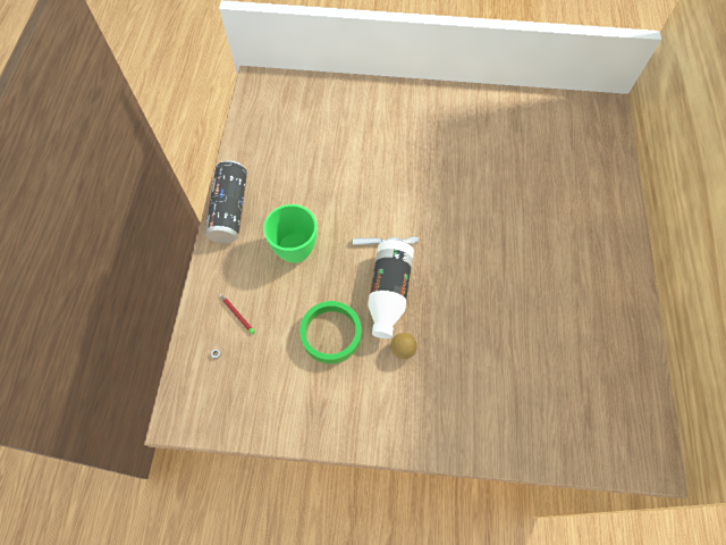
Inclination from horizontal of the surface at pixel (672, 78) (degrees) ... 90°
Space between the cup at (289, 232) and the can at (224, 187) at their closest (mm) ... 55 mm
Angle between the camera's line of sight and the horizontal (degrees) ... 65°
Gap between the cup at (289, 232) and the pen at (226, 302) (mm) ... 104 mm
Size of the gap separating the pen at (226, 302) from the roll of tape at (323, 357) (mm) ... 70 mm
